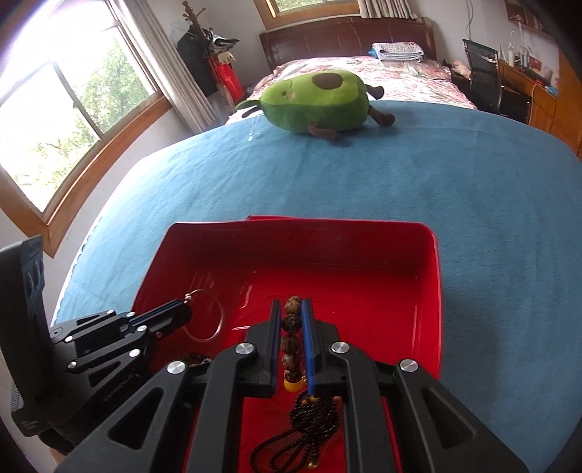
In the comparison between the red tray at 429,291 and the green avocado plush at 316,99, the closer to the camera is the red tray.
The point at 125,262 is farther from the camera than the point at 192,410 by 27.0 centimeters.
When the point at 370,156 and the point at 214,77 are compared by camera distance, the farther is the point at 214,77.
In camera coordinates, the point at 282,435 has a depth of 13.4 centimeters.
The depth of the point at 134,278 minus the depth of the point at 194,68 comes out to -105.7 centimeters.
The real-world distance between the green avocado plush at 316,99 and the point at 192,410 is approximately 35.6 centimeters.
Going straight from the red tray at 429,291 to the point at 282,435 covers 16.0 centimeters.
